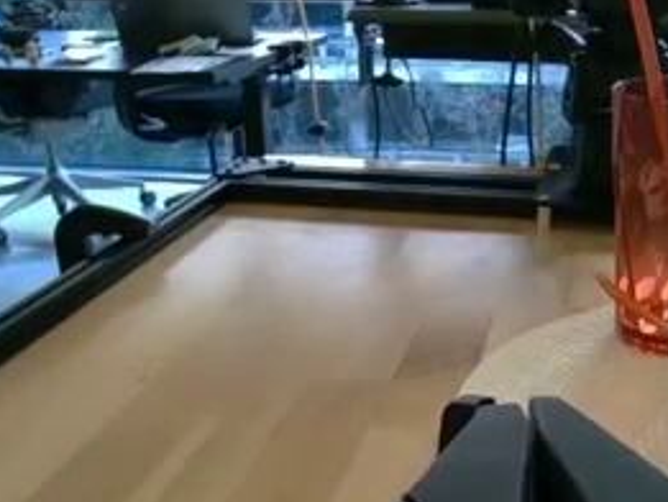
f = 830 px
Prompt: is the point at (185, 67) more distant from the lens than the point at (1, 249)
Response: No

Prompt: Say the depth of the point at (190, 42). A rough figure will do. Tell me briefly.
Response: About 9 feet from the camera.

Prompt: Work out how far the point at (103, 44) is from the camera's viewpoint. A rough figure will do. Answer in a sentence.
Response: It's 9 feet away.

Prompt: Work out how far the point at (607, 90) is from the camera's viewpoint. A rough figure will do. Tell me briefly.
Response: Estimated at 2 feet.

